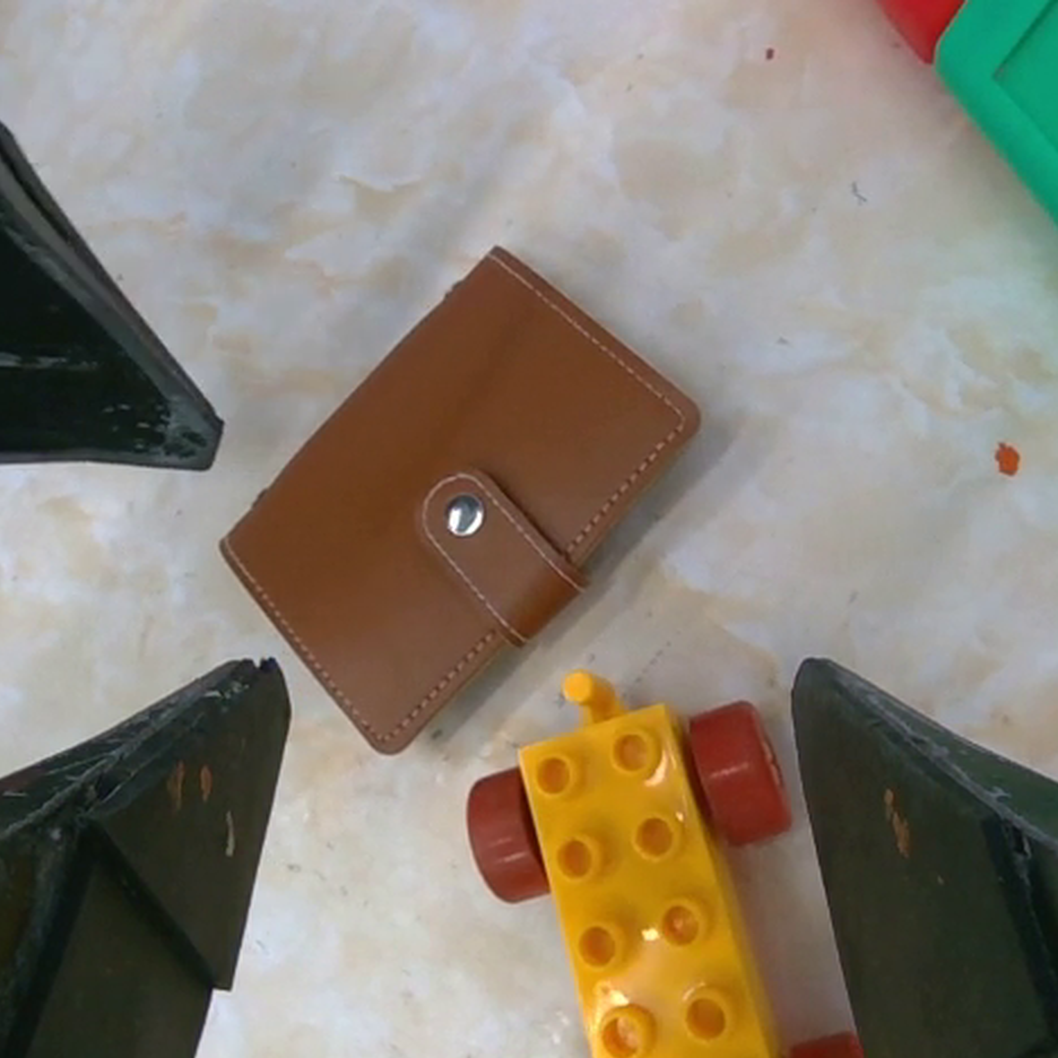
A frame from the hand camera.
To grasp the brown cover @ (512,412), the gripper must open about four inches.
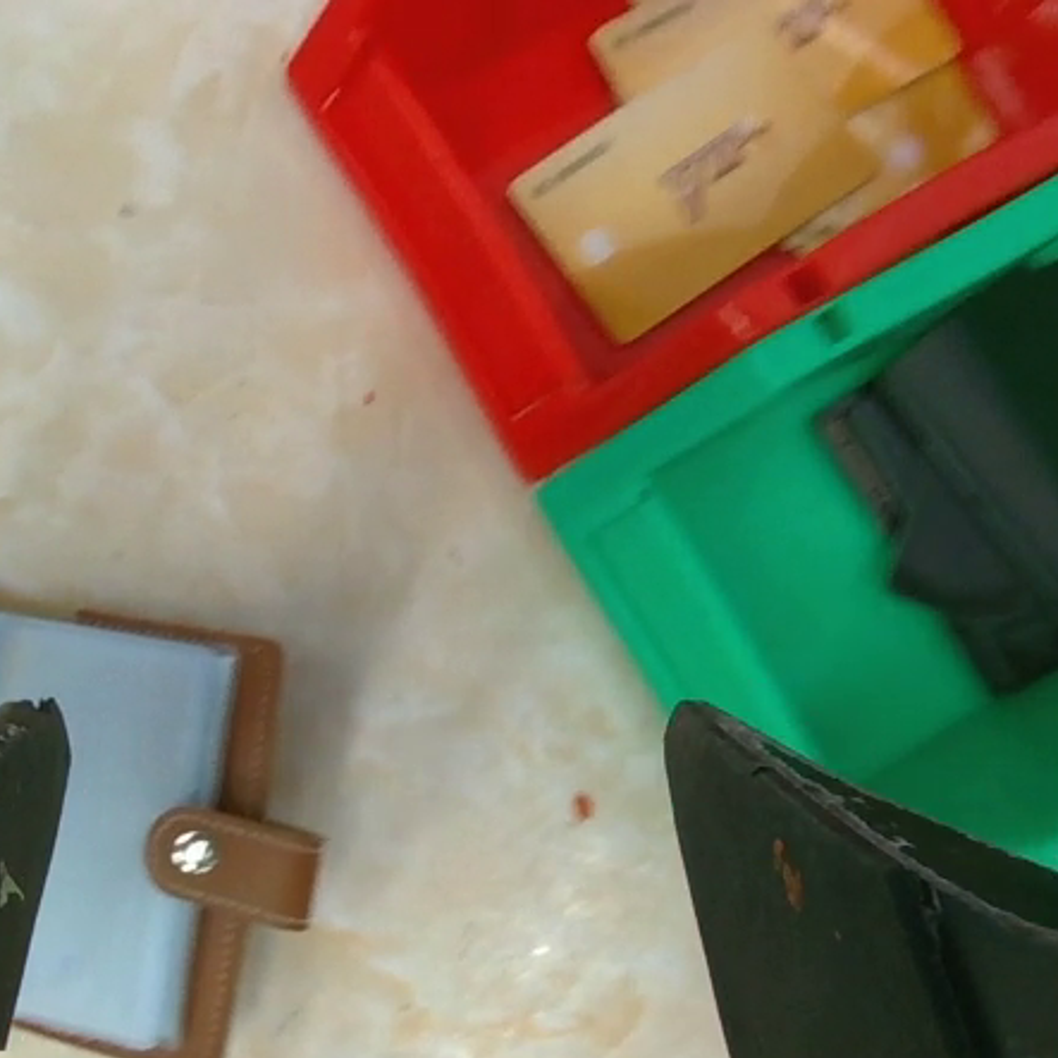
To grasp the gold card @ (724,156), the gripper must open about two inches.
